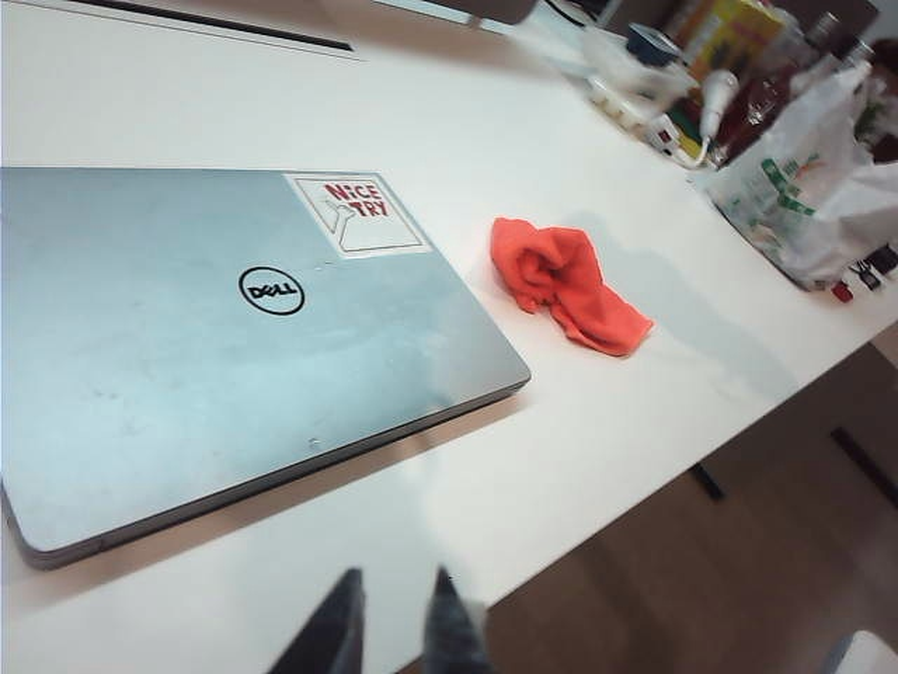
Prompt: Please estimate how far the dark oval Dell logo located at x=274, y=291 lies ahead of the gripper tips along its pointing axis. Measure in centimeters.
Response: That'd be 29.9 cm.

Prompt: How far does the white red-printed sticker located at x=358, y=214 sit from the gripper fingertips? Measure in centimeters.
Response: Around 43.4 cm to the white red-printed sticker located at x=358, y=214.

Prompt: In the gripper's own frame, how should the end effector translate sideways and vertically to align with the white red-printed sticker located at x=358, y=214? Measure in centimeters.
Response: The sideways and vertical offset from the gripper's axis to the white red-printed sticker located at x=358, y=214 is 7.5 cm left and 7.8 cm down.

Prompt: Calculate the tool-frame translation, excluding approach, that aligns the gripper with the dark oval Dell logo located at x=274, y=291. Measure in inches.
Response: The in-plane displacement from the gripper axis to the dark oval Dell logo located at x=274, y=291 amounts to 4.4 in left and 3.5 in down.

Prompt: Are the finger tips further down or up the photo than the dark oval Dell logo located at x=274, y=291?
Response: The finger tips are further down in the photo.

